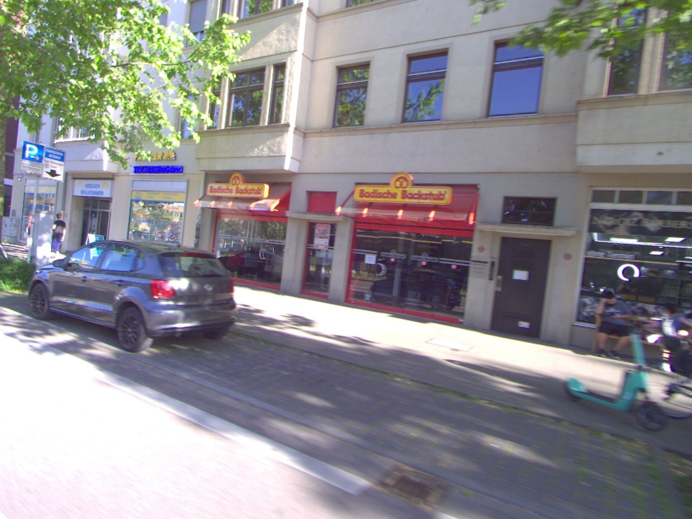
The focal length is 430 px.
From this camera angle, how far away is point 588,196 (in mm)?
9346

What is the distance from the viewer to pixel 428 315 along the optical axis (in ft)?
36.6

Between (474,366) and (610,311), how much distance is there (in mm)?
3976

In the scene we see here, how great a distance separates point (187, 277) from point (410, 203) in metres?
6.24

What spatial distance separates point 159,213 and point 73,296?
535 inches

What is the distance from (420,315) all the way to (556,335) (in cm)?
322

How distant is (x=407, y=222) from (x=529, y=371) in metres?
5.42

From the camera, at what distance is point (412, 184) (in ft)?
34.9

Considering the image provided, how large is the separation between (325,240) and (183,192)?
21.2 ft

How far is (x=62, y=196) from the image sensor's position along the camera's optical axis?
20.4 m

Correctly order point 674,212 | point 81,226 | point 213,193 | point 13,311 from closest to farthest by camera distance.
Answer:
1. point 13,311
2. point 674,212
3. point 213,193
4. point 81,226

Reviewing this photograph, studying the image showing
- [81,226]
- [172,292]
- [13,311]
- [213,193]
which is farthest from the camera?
[81,226]

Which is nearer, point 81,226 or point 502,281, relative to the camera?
point 502,281

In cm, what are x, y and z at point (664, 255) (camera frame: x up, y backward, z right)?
(13, -1462, 1066)

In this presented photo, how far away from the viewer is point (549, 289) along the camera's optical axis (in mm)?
9726

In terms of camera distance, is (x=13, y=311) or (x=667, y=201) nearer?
(x=13, y=311)

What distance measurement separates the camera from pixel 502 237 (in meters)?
10.3

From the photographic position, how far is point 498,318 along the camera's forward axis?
34.0 feet

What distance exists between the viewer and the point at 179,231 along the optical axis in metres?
15.9

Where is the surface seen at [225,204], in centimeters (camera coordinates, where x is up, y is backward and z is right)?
(187, -1514, -428)

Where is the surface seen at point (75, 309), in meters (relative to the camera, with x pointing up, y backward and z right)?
(-0.73, -6.32, -4.09)

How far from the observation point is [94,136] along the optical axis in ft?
31.2

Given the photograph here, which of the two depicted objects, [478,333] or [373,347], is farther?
[478,333]
